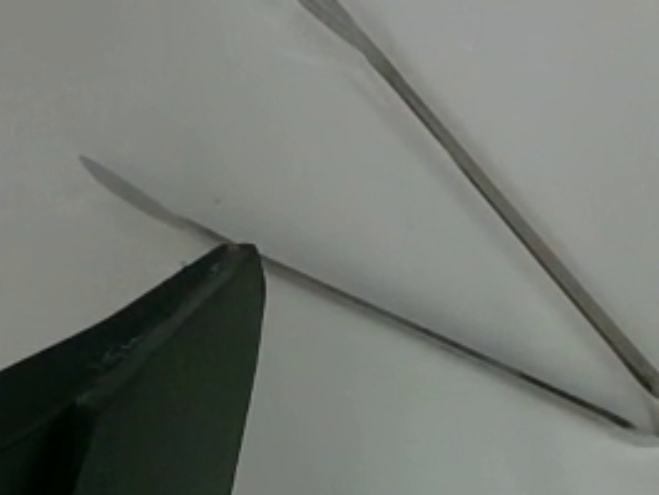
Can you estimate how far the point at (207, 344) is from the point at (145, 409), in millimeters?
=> 21 millimeters.
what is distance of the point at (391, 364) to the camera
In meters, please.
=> 0.410 meters.
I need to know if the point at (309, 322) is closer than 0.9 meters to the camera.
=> Yes.
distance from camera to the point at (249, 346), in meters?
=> 0.144 meters.
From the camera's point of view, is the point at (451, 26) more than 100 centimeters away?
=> No.
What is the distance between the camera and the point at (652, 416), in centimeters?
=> 39.2 centimeters.
